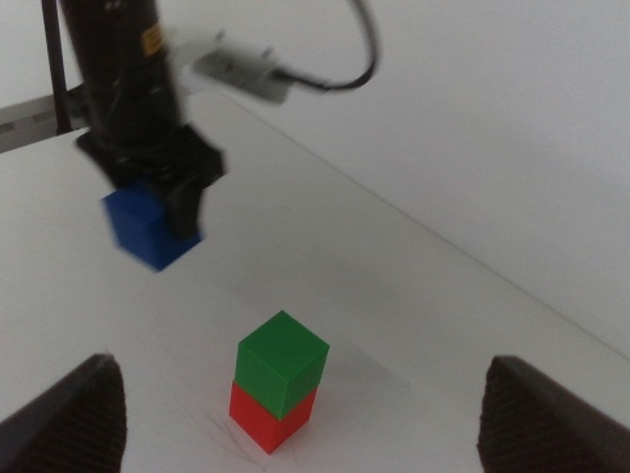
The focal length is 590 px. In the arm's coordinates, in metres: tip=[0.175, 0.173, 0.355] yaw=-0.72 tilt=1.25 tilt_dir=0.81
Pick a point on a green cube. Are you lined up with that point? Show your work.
Green cube: pixel (282, 354)
Going straight down, the gripper lands: below the picture
Offset right in the picture: about 0.032 m
Offset up in the picture: about 0.218 m
Picture right, in the arm's axes = (cos(yaw), sin(yaw)) = (cos(-0.72), sin(-0.72)) = (0.752, -0.659)
Picture up, in the arm's axes = (-sin(yaw), cos(yaw)) = (0.659, 0.752)
Move = offset right * picture right + offset up * picture up = 0.032 * (0.752, -0.659) + 0.218 * (0.659, 0.752) = (0.168, 0.143) m
Target = tip + move = (0.175, 0.173) + (0.168, 0.143) = (0.343, 0.316) m
Distance to move = sqrt(0.168^2 + 0.143^2) = 0.221 m
Lined up (within 0.02 m)? 0.221 >= 0.02, so no
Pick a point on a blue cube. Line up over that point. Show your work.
Blue cube: pixel (146, 237)
Going straight down, the gripper lands: below the picture
Offset right in the picture: about -0.073 m
Offset up in the picture: about 0.239 m
Picture right, in the arm's axes = (cos(yaw), sin(yaw)) = (cos(-0.72), sin(-0.72)) = (0.752, -0.659)
Picture up, in the arm's axes = (-sin(yaw), cos(yaw)) = (0.659, 0.752)
Move = offset right * picture right + offset up * picture up = -0.073 * (0.752, -0.659) + 0.239 * (0.659, 0.752) = (0.103, 0.228) m
Target = tip + move = (0.175, 0.173) + (0.103, 0.228) = (0.278, 0.401) m
Distance to move = sqrt(0.103^2 + 0.228^2) = 0.250 m
Already lined up (within 0.02 m)? 0.250 >= 0.02, so no
